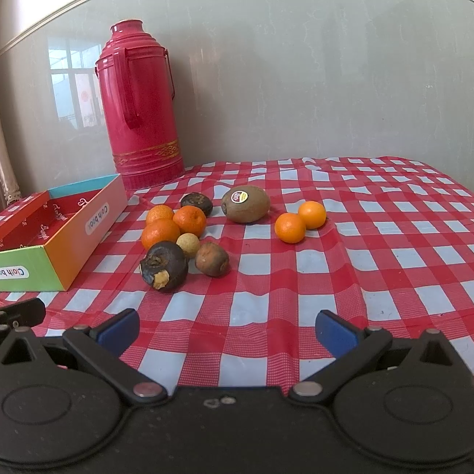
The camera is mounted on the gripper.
If this image were mirrored left-to-right, would the brown kiwi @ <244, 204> then be to the left or right of the dark wrinkled fruit @ <163, 267>? -> left
If a cover slid in from the right edge of the image, would the dark wrinkled fruit @ <163, 267> be hidden after or before the brown kiwi? -> after
